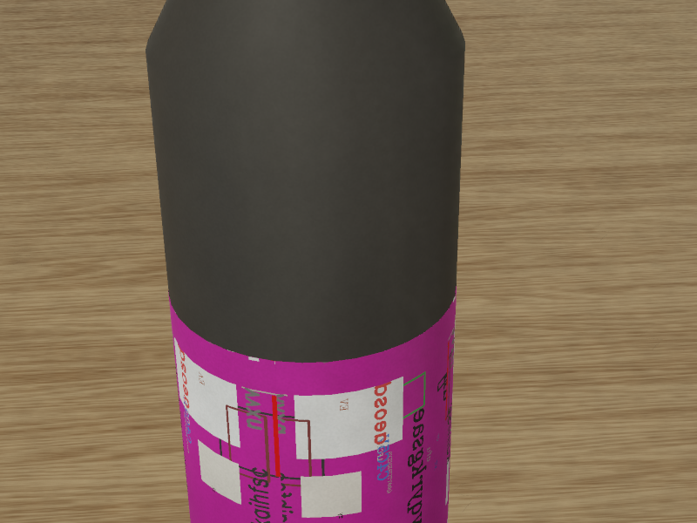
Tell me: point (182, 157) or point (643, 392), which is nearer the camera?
point (182, 157)
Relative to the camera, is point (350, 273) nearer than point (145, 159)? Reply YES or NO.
YES
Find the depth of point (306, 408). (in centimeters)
about 36.8 cm
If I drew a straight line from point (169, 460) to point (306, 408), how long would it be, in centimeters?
about 157.1 cm
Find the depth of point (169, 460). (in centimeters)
about 189.9 cm
